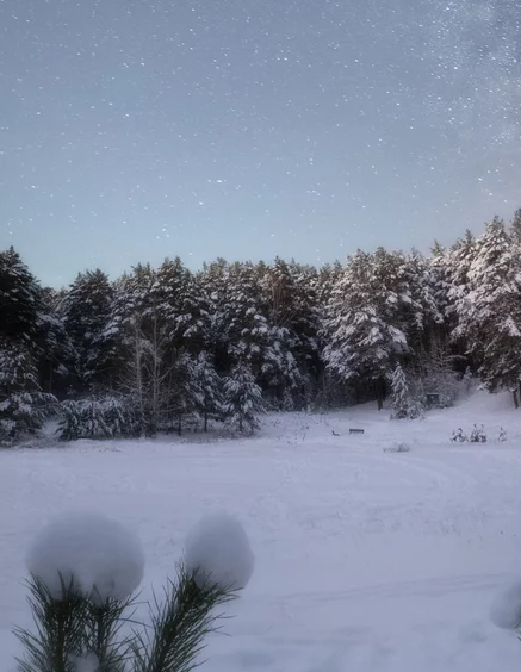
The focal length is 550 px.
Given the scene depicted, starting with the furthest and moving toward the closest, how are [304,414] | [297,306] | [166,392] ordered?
[297,306], [304,414], [166,392]

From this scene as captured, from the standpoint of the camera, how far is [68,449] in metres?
19.5

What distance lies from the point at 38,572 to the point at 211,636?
14.2 ft

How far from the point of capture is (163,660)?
2.87 ft

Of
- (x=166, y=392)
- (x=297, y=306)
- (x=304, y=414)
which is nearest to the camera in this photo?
(x=166, y=392)

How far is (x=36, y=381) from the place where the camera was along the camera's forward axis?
23.2 meters

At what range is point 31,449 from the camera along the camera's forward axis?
2010cm

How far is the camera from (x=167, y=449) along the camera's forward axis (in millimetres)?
19340

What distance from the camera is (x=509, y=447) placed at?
53.1ft

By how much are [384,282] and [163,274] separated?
45.0 feet

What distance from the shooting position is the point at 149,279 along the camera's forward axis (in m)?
33.9

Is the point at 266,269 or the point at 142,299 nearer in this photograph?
the point at 142,299

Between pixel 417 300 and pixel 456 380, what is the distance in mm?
5898

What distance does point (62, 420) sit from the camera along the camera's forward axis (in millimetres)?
23248

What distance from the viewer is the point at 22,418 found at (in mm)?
22111

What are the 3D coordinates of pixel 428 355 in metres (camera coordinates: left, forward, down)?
(-10.74, 34.41, 1.27)

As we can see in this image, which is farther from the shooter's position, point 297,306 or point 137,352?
point 297,306

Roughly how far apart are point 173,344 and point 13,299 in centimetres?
801

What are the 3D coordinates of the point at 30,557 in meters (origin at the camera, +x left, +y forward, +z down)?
(0.30, 0.73, 0.29)

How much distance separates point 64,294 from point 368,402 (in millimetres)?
21738

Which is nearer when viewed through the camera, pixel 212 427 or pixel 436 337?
pixel 212 427

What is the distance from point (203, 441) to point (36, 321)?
1198 centimetres

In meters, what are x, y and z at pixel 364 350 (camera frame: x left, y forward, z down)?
(-6.30, 32.98, 0.92)
